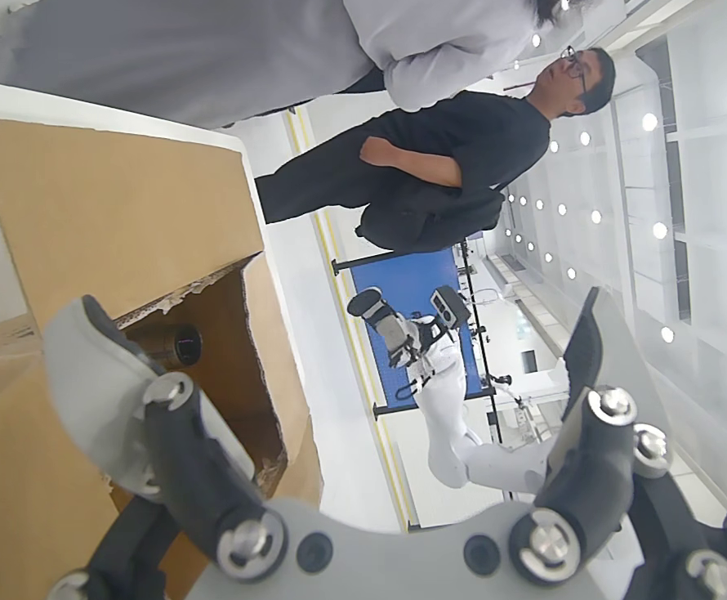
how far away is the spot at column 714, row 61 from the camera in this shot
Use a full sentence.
From the lens, the spot at column 714, row 61 is about 3.74 metres away.
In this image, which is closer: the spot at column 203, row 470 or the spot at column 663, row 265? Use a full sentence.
Of the spot at column 203, row 470 and the spot at column 663, row 265, nearest the camera position is the spot at column 203, row 470.
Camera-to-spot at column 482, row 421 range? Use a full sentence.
The range from the camera to the spot at column 482, row 421 is 3.63 metres.
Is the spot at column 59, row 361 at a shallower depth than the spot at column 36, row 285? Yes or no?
yes
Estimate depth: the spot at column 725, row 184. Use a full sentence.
The spot at column 725, row 184 has a depth from the camera of 3.81 metres.
